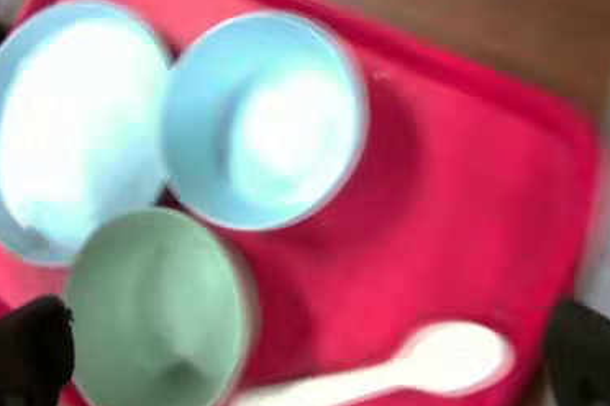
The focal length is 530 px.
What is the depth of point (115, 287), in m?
0.333
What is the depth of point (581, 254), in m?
0.265
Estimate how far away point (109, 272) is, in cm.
32.7
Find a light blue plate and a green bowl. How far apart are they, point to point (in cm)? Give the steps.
Light blue plate: at (61, 161), depth ≈ 38.6 cm
Green bowl: at (156, 295), depth ≈ 34.2 cm
Gap in the image plane ≈ 11.7 cm
Depth gap = 38.6 - 34.2 = 4.4 cm
Straight-line distance = sqrt(gap in the image plane^2 + depth gap^2) = sqrt(11.7^2 + 4.4^2) = 12.5 cm
